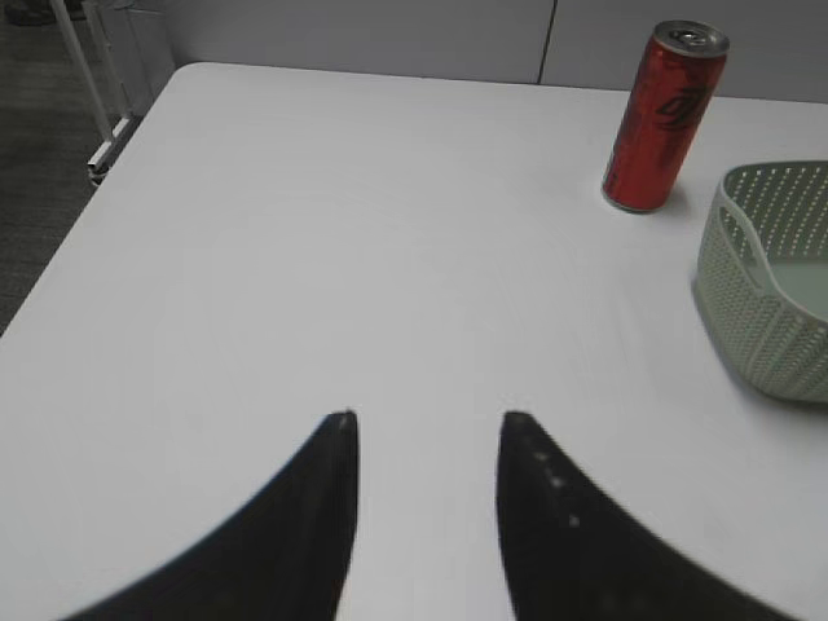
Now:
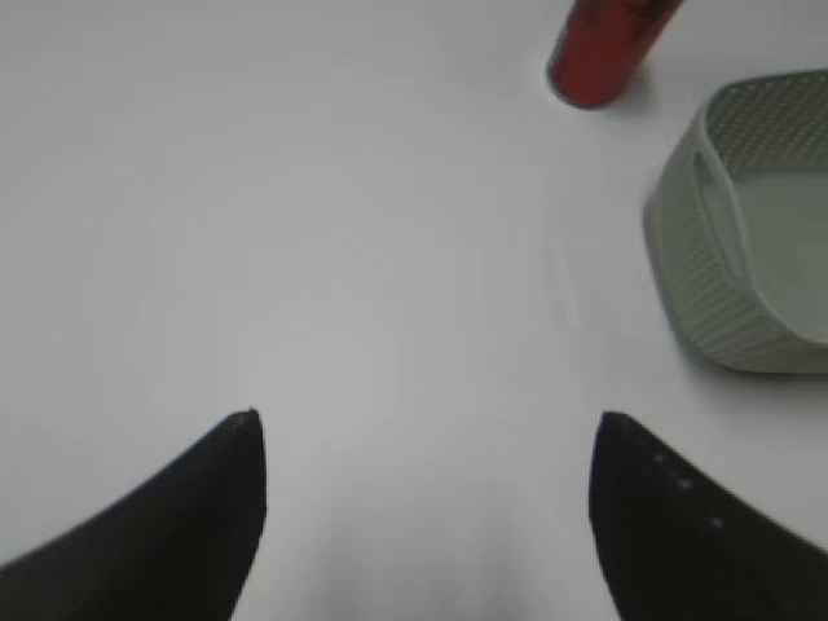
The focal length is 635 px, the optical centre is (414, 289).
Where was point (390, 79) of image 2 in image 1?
[472, 194]
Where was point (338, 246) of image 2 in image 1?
[428, 298]
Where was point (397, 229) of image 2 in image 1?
[477, 287]
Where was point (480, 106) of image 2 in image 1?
[545, 210]
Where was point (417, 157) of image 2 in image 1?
[493, 240]
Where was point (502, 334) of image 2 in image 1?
[568, 365]
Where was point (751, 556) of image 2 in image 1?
on the gripper
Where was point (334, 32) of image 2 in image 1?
[430, 167]
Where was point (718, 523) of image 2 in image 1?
on the gripper
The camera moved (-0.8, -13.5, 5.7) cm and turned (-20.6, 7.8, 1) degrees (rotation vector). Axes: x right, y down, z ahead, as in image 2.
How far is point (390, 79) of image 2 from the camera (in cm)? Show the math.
Match in image 1: (472, 194)
Lens distortion: small
Without the rotation = (472, 194) rotated by (20.6, -7.8, -1) degrees = (382, -65)
Shift in y = -65 − 79 = -144 px
Pixels from centre = -65 − 289 = -354 px
Depth = (focal length × move down − pixels from centre × move ahead) ÷ shift = (635 × (-13.5) − (-354) × 5.7) ÷ (-144) = (-8572.5 − (-2017.8)) ÷ (-144) = -6554.7 ÷ (-144) = 45.5 cm
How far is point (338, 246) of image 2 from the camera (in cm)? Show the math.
Match in image 1: (428, 298)
Lens distortion: small
Without the rotation = (428, 298) rotated by (20.6, -7.8, -1) degrees = (336, 60)
Shift in y = 60 − 246 = -186 px
Pixels from centre = 60 − 289 = -229 px
Depth = (focal length × move down − pixels from centre × move ahead) ÷ shift = (635 × (-13.5) − (-229) × 5.7) ÷ (-186) = (-8572.5 − (-1305.3)) ÷ (-186) = -7267.2 ÷ (-186) = 39.1 cm
